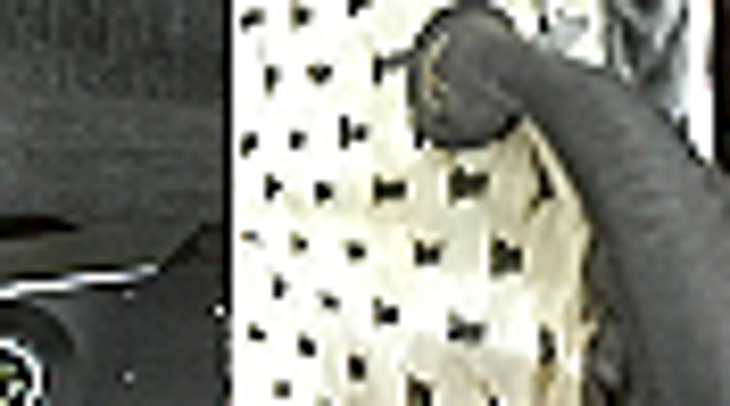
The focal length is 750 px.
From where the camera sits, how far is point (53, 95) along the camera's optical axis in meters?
0.76

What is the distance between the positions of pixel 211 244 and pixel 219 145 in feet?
0.77

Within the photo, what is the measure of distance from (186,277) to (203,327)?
0.04 m

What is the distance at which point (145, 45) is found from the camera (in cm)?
78.9

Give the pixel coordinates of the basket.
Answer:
[410, 252]

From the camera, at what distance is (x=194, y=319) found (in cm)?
56.0

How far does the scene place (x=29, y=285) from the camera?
506 mm

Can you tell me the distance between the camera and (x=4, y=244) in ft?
1.91

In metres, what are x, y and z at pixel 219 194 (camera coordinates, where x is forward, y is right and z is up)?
(0.835, -0.153, 0.010)

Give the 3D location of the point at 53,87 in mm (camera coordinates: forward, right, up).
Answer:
(755, -292, 112)

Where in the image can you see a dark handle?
[659, 252]

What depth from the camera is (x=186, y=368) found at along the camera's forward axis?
1.821 feet

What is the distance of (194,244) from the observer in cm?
61.2

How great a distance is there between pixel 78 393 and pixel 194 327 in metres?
0.08

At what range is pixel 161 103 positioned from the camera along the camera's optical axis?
80.2cm
